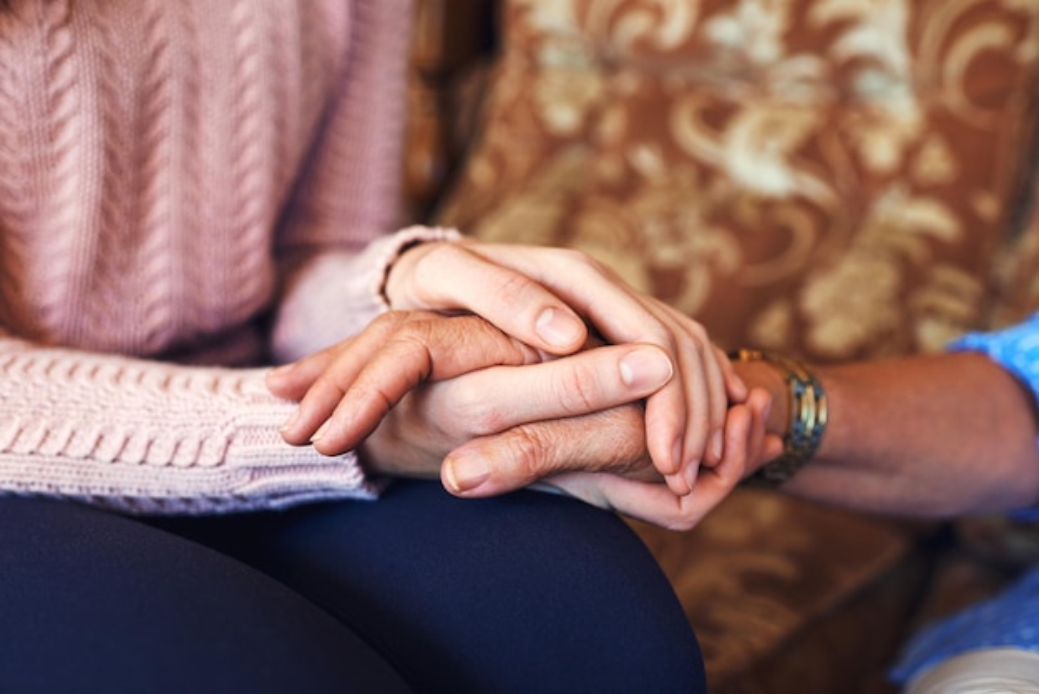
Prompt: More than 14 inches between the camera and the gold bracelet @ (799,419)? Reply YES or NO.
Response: YES.

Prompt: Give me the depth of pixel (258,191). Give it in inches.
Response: 30.8 inches or so.

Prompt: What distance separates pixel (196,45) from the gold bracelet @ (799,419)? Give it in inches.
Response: About 12.7 inches apart.

